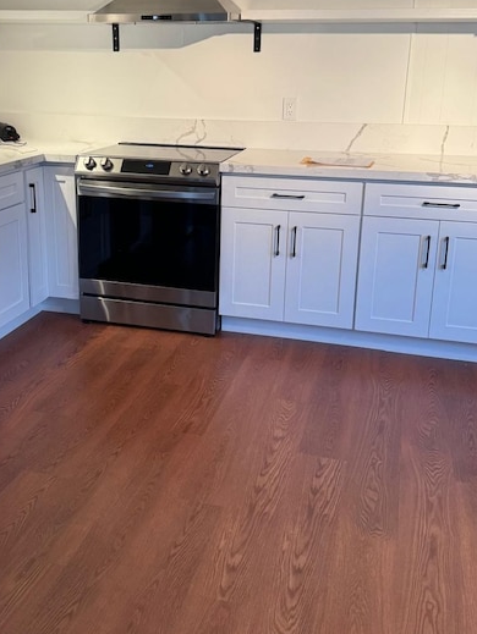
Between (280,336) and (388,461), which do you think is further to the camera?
(280,336)

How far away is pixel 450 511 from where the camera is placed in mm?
2380

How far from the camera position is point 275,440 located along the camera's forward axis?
108 inches

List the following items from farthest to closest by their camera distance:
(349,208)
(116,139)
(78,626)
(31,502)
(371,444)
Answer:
(116,139) → (349,208) → (371,444) → (31,502) → (78,626)

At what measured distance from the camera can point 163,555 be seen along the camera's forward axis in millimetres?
2107

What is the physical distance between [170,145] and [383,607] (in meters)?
2.77

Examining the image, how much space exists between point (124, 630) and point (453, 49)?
312 cm

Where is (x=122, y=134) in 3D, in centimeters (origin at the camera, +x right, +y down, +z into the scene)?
(-69, -109, 405)

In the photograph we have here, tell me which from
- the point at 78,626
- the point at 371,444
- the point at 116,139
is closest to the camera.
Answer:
the point at 78,626

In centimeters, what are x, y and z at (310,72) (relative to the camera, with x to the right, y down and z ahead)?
(39, -134, 375)

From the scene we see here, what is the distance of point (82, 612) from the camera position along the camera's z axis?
1883 millimetres

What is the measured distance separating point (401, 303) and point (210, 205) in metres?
1.04

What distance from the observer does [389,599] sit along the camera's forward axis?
1996 millimetres

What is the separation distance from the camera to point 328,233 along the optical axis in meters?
3.43

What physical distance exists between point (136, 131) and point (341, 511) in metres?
2.57

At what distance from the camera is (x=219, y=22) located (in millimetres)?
3687

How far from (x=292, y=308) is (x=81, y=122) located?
1730mm

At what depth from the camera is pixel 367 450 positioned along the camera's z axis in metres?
2.72

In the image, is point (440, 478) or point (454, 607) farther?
point (440, 478)

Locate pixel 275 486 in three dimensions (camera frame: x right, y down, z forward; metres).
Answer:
(0.12, 0.57, 2.46)

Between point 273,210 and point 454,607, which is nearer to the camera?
point 454,607

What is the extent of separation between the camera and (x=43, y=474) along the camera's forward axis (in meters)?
2.45

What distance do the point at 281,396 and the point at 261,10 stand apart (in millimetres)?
2023
